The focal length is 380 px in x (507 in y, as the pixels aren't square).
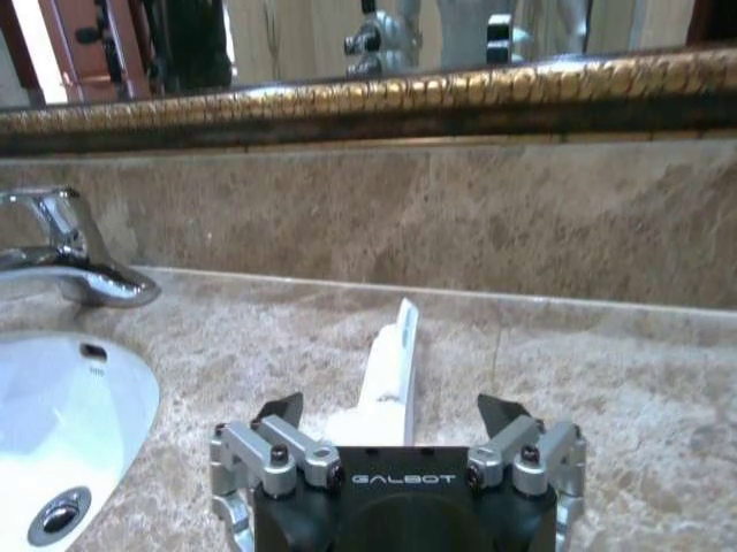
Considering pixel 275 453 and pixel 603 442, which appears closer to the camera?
pixel 275 453

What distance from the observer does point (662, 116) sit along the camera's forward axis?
320mm

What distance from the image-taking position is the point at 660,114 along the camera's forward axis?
32.0 cm

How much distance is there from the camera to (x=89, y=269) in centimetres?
45.7

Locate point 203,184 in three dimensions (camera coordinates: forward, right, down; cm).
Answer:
(48.2, -21.8, -9.6)

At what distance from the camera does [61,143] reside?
0.538 metres

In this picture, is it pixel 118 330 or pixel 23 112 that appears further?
pixel 23 112

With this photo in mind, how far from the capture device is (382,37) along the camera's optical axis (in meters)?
1.042

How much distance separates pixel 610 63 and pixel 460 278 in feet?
0.653

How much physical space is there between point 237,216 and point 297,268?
9.3 cm

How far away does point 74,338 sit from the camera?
1.573 feet

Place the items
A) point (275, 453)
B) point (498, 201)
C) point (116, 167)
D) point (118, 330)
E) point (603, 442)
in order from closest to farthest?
1. point (275, 453)
2. point (603, 442)
3. point (498, 201)
4. point (118, 330)
5. point (116, 167)

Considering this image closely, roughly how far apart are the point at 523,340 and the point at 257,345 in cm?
26.4

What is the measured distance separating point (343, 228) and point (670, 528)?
342mm

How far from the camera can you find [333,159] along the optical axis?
0.419m

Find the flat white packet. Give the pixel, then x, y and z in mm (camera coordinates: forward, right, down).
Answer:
(386, 375), at (277, 11, 51)

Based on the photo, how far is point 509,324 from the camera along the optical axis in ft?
1.214

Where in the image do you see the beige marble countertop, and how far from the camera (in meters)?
(599, 380), 0.305 meters

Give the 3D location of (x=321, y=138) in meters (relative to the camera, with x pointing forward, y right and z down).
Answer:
(0.420, -0.056, -0.122)
